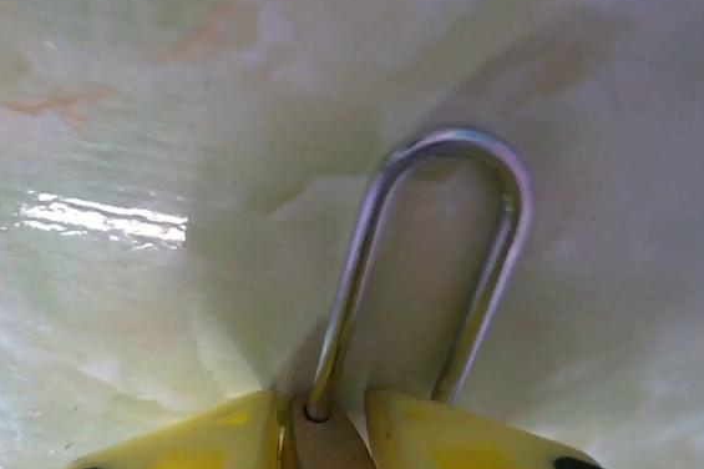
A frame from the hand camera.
(1) In gripper terms, how much left/right and up/down until the tool tip points at the padlock seen at x=347, y=308?
A) right by 0.3 centimeters; up by 2.5 centimeters B) right by 0.3 centimeters; down by 2.5 centimeters
Solution: A
